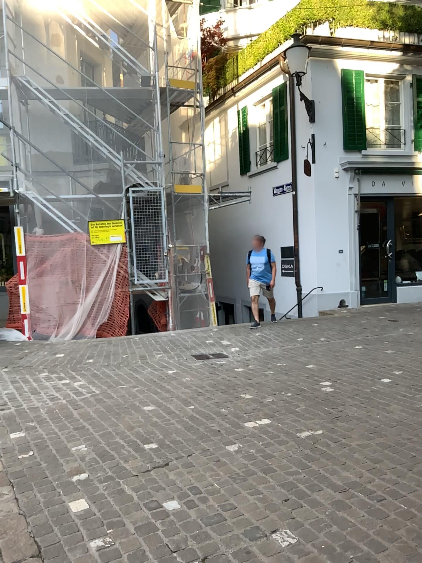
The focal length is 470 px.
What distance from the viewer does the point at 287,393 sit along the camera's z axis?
14.5 ft

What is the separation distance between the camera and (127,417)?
3887 millimetres

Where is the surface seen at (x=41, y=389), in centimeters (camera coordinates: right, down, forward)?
(-176, 119, 489)

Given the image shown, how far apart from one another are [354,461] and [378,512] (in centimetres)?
58

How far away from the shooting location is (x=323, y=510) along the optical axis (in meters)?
2.36

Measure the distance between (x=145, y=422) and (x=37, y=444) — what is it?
818mm

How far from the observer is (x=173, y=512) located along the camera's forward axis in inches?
94.8

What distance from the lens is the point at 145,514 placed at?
2.40 m

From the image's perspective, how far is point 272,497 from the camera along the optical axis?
2510 mm

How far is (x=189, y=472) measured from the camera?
284 cm

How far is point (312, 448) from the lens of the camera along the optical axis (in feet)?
10.2

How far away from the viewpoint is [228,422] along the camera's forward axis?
3680mm

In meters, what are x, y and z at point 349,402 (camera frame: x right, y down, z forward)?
(1.21, 1.10, 4.07)

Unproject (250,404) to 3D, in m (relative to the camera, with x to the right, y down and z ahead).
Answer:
(0.36, 1.13, 4.11)
